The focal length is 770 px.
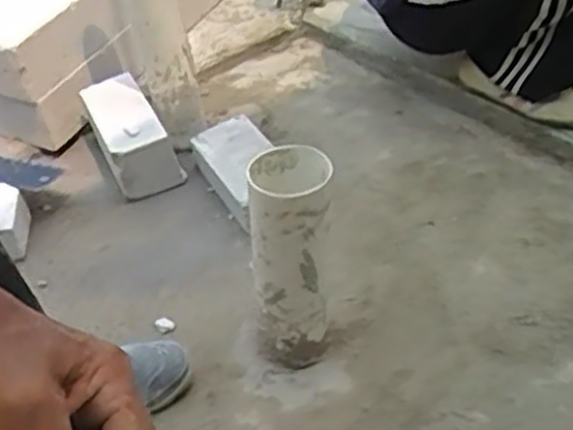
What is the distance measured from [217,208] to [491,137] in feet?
1.495

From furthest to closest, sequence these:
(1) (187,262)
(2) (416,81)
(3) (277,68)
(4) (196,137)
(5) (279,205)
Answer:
(3) (277,68) > (2) (416,81) > (4) (196,137) > (1) (187,262) > (5) (279,205)

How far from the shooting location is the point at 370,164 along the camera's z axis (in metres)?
1.241

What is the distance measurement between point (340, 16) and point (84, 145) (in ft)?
1.930

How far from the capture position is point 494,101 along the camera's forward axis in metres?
1.242

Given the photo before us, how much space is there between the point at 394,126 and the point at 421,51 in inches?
5.16

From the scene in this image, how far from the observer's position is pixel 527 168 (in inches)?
46.51

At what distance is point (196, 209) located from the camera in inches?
47.14

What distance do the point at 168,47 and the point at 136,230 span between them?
0.926ft

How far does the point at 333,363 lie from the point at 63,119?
70.1cm

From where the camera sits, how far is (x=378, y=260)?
1069 millimetres

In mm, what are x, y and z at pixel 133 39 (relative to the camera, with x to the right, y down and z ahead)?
(-271, -310, 1348)

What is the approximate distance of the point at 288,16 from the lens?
160.3 centimetres

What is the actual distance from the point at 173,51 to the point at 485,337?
622 millimetres

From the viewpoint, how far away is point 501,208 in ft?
3.724

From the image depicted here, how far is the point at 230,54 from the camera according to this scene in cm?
152.7

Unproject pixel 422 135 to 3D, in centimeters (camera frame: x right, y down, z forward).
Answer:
(22.3, -13.1, 127.1)

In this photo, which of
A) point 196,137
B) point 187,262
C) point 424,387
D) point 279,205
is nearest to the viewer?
point 279,205

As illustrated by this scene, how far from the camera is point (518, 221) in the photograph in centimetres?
111.1

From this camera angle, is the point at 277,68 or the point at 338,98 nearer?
the point at 338,98

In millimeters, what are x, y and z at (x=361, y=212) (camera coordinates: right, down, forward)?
(113, -4, 1164)

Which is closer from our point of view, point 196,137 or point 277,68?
point 196,137

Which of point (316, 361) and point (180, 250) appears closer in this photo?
point (316, 361)
